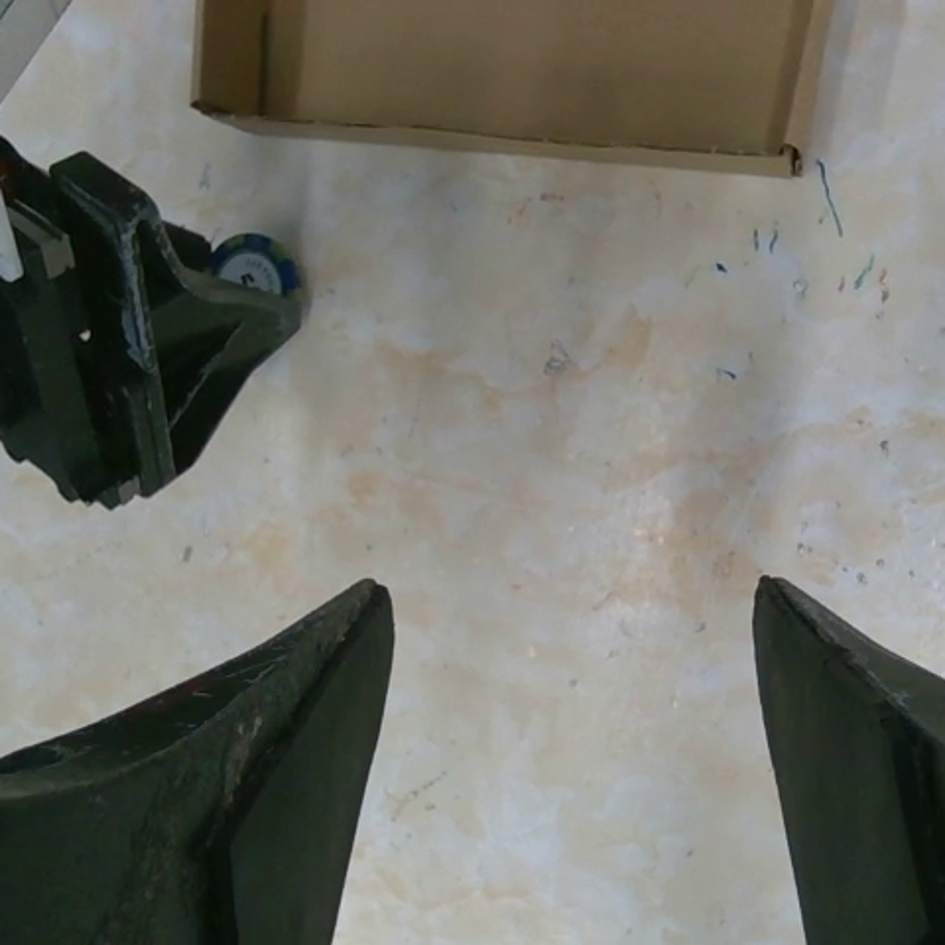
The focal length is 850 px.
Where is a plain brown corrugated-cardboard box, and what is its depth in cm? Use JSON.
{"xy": [666, 83], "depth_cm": 27.1}
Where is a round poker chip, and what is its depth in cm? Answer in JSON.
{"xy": [260, 264], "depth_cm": 30.2}
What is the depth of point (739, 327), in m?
0.274
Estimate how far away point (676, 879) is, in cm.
30.0
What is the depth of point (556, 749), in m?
0.306
